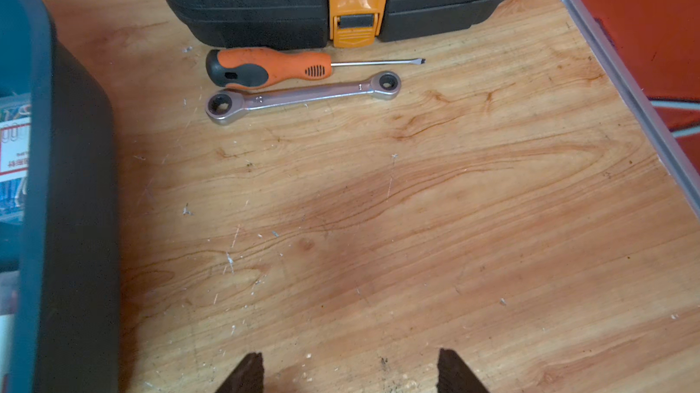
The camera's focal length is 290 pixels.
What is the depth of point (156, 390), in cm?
16.0
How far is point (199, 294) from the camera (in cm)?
17.5
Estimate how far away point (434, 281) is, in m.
0.183
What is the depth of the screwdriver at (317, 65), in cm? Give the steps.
Actual size ≈ 15.8 cm
Opposite edges: (207, 70), (424, 61)
Apparent size = √((424 − 207)² + (70 − 61)²) = 217 px
Distance = focal length × actual size / apparent size = 290 × 15.8 / 217 = 21.1 cm
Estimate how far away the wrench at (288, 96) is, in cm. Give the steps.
Actual size ≈ 14.0 cm
Opposite edges: (206, 109), (400, 80)
Apparent size = √((400 − 206)² + (109 − 80)²) = 196 px
Distance = focal length × actual size / apparent size = 290 × 14.0 / 196 = 20.7 cm
